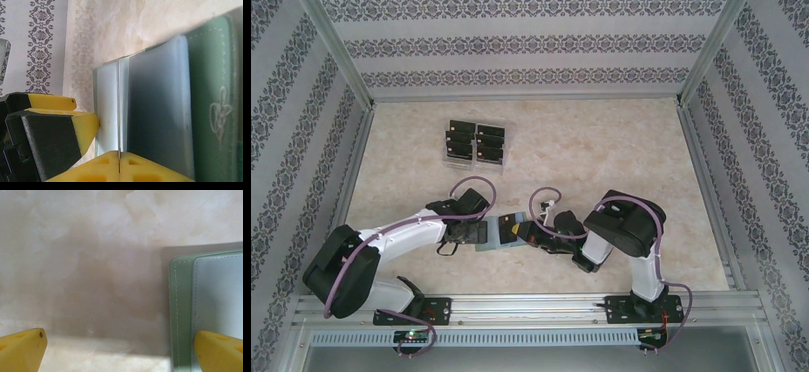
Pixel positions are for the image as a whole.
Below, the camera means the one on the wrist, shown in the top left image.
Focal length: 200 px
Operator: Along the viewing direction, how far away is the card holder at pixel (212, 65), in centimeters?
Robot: 7.0 centimeters
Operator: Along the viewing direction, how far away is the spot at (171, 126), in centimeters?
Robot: 8.5 centimeters
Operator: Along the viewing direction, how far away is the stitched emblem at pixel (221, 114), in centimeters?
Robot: 6.7 centimeters
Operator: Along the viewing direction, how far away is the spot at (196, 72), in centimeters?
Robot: 7.8 centimeters
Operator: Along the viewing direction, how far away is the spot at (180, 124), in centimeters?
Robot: 7.9 centimeters
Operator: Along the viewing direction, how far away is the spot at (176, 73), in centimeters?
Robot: 8.0 centimeters
